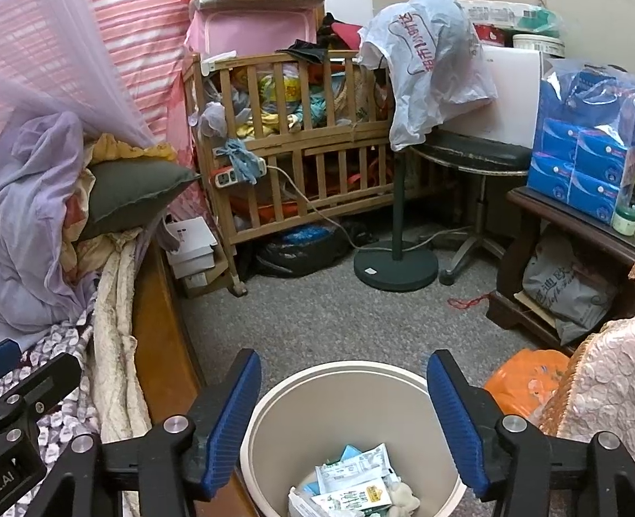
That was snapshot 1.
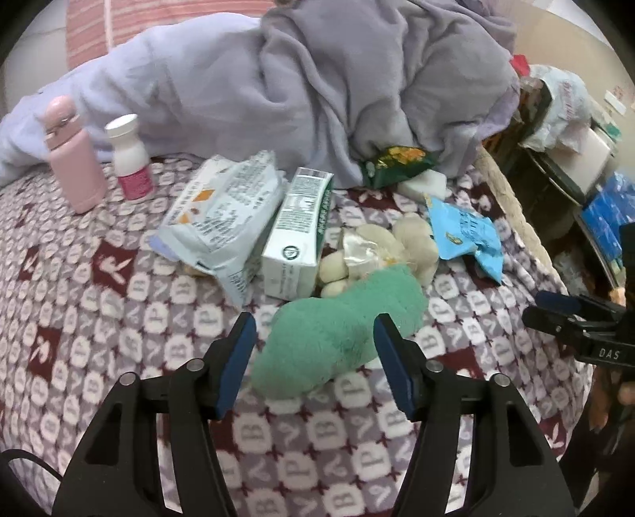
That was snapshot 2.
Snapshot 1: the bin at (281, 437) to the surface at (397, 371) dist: 18.4 centimetres.
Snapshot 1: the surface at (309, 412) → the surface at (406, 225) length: 125.9 centimetres.
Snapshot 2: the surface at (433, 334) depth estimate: 18.2 centimetres.
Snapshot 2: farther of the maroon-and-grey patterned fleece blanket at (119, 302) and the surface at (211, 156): The surface at (211, 156).
